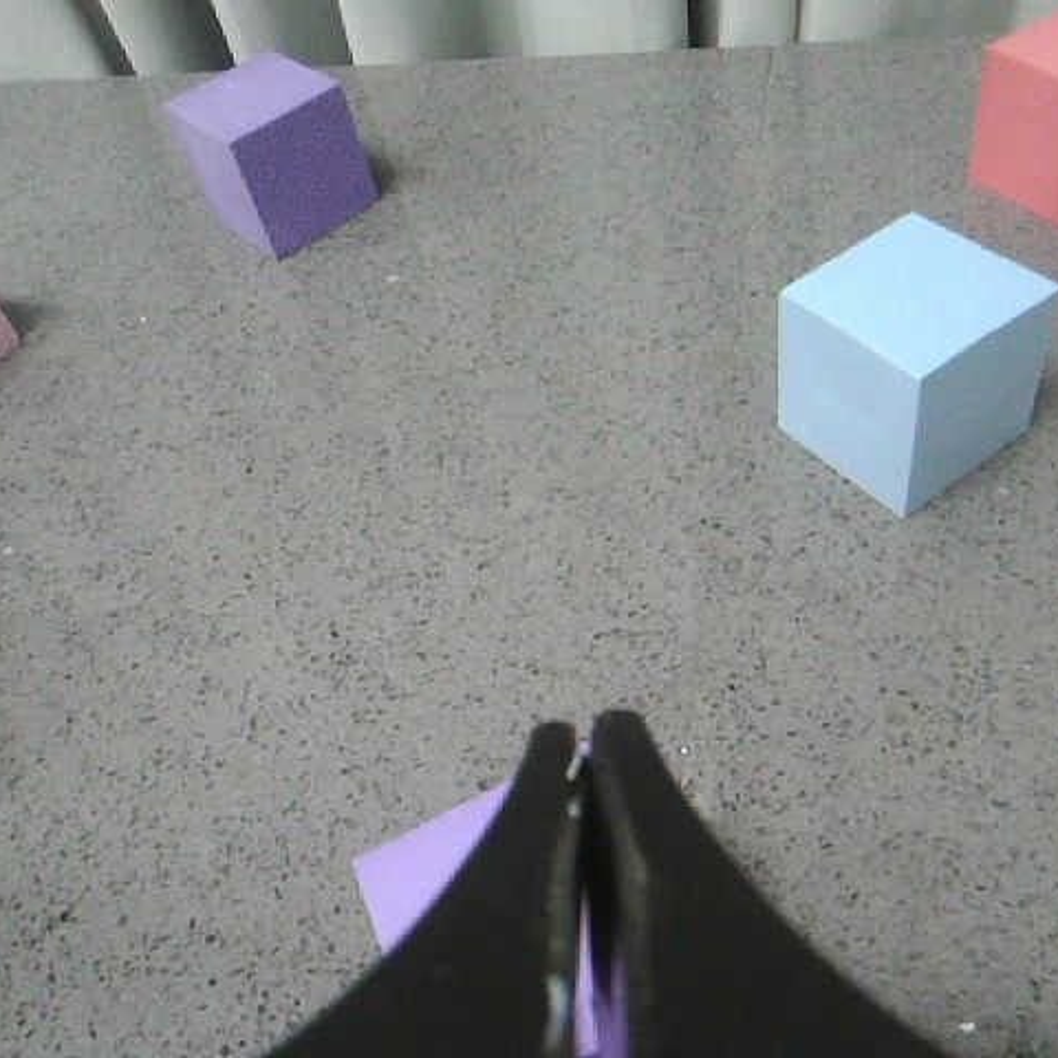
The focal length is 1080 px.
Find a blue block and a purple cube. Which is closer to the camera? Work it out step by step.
Blue block: at (918, 336), depth: about 32.5 cm
Purple cube: at (267, 131), depth: about 47.1 cm
Comparison: 32.5 < 47.1
Closer to the camera: blue block
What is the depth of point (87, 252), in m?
0.532
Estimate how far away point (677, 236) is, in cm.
47.6
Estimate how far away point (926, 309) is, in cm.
33.2
